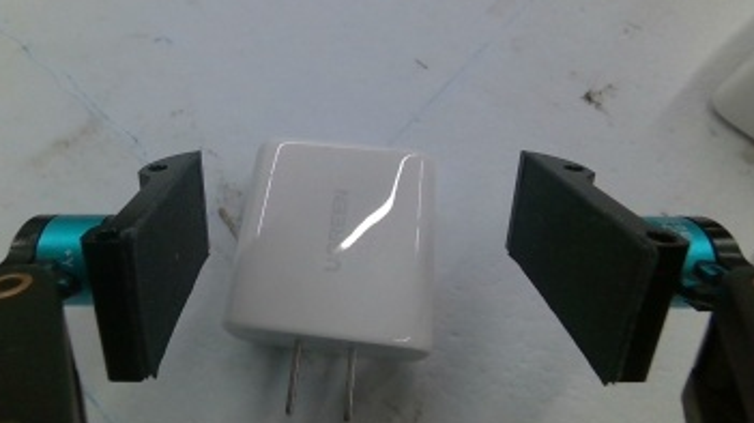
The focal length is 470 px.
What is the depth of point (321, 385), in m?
0.120
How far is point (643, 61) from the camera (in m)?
0.164
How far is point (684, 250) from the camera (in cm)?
6.8
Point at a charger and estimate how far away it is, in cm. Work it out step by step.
Location: (331, 280)
Opposite edges: (234, 273), (429, 289)
Size in pixels = sqrt((429 - 234)^2 + (289 - 273)^2) = 196 px
True size: about 4.4 cm
Depth = focal length * true size / size in pixels = 470 * 4.4 / 196 = 10.6 cm
